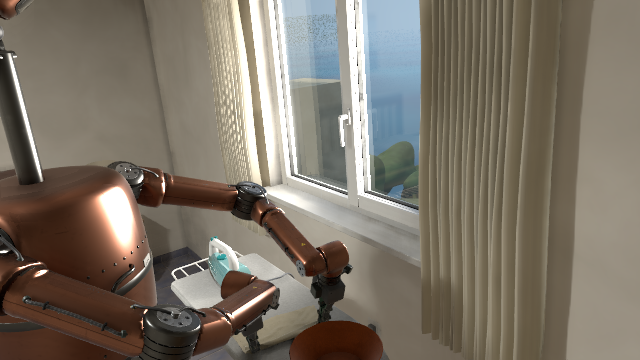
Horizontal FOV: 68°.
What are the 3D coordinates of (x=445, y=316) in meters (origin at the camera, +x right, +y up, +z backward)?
(0.408, -0.444, -1.532)

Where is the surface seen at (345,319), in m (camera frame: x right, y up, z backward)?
(0.081, -0.444, -1.500)

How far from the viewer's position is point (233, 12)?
87.44 inches

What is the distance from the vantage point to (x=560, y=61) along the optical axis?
3.763ft

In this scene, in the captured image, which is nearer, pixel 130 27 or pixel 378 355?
pixel 378 355

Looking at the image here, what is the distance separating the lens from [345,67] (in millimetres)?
1894

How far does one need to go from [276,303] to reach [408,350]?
962 mm

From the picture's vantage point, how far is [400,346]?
6.390 ft

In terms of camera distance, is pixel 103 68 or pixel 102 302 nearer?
pixel 102 302

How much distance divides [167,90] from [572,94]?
9.999ft

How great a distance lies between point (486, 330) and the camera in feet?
4.68

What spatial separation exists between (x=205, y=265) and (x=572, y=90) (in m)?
3.22

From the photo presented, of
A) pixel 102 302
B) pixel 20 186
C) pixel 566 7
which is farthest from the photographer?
pixel 566 7

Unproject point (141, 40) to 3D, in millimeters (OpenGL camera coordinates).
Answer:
(-1355, 1059, -3576)

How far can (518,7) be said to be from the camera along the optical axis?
109.5 cm

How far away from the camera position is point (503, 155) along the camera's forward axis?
4.016 ft

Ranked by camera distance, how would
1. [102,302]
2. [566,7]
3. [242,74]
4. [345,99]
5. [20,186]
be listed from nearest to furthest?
[102,302] < [20,186] < [566,7] < [345,99] < [242,74]

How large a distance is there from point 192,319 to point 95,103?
309.4cm

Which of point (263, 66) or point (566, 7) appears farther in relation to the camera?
point (263, 66)

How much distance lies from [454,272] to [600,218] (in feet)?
1.46

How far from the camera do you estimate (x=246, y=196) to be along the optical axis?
1444mm

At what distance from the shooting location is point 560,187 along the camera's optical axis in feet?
4.01

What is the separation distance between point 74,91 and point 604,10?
11.001 feet
